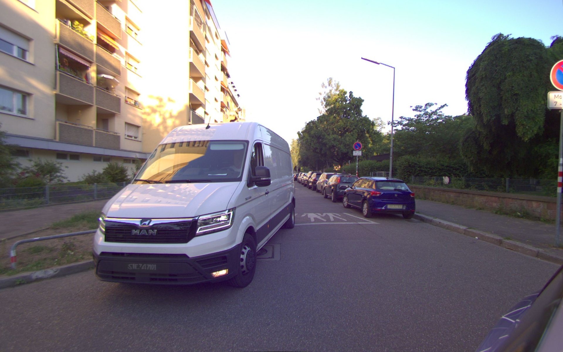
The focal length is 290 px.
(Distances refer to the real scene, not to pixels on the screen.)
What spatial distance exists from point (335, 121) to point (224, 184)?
1553 inches

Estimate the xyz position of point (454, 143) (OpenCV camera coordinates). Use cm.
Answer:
(1185, -188, 1946)

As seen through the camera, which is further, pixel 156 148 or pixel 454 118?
pixel 454 118

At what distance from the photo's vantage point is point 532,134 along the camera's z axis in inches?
390

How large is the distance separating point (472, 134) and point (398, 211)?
15.3 ft

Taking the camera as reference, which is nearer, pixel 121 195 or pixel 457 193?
pixel 121 195

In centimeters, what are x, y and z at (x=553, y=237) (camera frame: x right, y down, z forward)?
(603, 135, 637)

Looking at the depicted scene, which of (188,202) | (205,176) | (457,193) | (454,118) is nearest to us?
(188,202)

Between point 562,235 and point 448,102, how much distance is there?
13.1m

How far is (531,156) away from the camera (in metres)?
12.0

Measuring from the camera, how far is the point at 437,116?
1869cm

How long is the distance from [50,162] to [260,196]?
550 inches

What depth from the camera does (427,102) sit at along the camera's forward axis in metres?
18.1

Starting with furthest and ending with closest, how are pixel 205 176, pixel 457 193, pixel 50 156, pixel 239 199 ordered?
pixel 50 156 > pixel 457 193 > pixel 205 176 > pixel 239 199

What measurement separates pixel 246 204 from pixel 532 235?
22.2ft

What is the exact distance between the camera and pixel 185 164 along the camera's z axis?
596cm

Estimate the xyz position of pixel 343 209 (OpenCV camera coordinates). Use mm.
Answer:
(2696, 1457, 11868)

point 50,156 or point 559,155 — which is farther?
point 50,156

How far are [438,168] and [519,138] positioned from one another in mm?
7396

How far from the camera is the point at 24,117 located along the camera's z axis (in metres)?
14.7

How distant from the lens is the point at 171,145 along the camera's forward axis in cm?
506

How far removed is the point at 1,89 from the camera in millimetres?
14163

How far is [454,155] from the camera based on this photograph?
2016 cm
